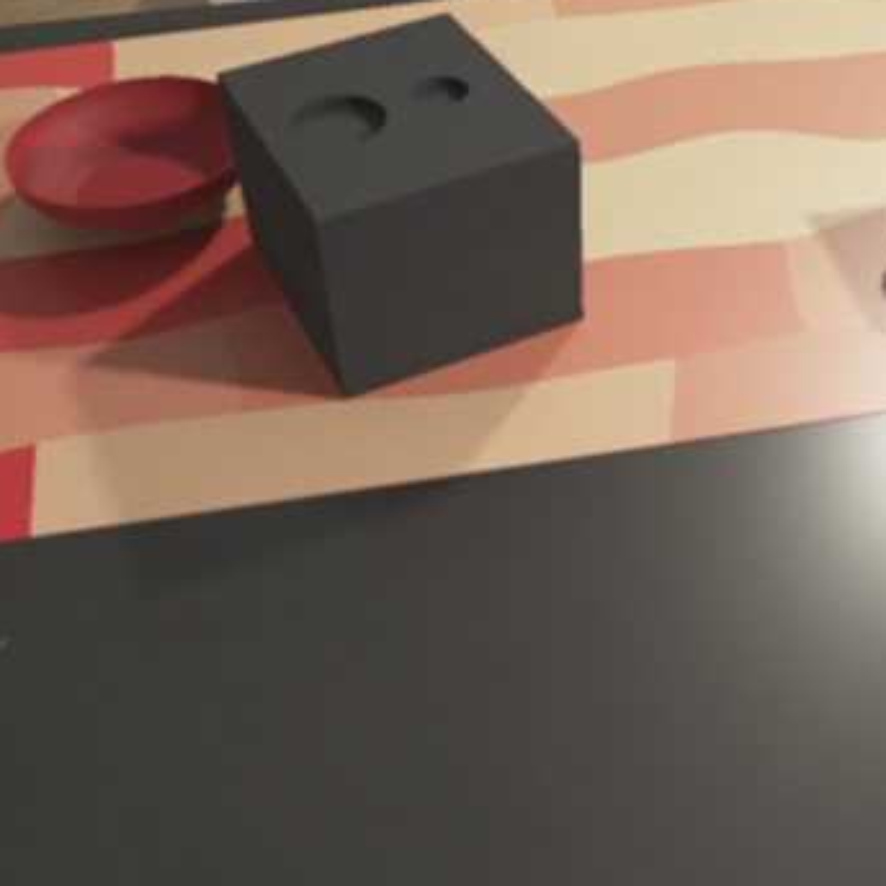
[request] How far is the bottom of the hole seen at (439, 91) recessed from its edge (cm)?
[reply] 0.4
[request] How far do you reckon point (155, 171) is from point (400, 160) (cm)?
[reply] 16.5
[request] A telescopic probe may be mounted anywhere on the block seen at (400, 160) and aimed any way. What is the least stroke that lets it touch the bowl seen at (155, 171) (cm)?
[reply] 0.9
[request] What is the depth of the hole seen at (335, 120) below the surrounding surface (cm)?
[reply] 0.5
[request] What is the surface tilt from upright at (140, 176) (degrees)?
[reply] 90
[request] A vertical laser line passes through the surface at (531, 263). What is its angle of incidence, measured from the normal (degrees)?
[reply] 90
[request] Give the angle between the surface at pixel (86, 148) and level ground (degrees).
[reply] 35
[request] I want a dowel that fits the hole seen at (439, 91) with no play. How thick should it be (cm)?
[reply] 1.9
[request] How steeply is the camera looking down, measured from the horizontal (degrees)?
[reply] 43
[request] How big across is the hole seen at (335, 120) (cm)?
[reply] 3.2
